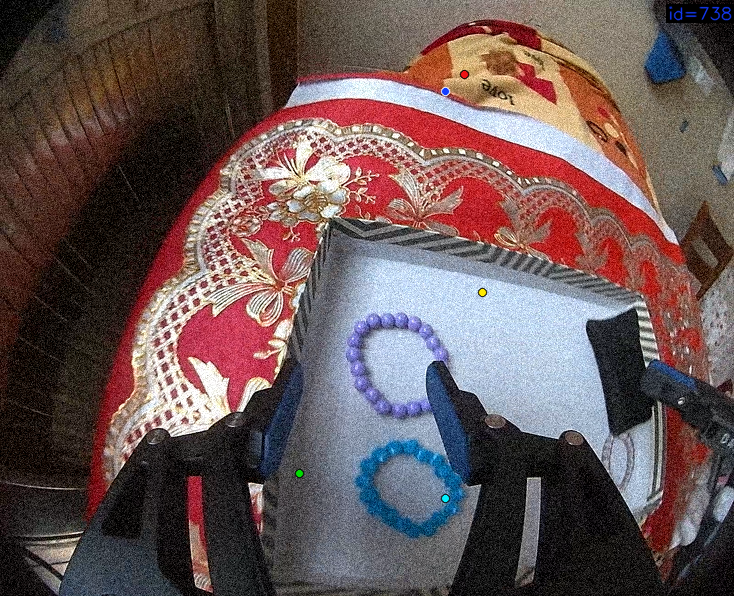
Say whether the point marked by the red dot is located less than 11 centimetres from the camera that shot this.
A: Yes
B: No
B: No
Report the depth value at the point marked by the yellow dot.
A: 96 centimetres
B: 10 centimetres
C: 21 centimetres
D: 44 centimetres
C: 21 centimetres
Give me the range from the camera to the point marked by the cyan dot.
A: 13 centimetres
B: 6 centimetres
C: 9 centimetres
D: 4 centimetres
A: 13 centimetres
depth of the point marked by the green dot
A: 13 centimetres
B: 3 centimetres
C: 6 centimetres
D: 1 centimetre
A: 13 centimetres
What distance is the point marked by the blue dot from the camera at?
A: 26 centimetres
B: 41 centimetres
A: 26 centimetres
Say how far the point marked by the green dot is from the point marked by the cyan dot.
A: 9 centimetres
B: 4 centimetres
A: 9 centimetres
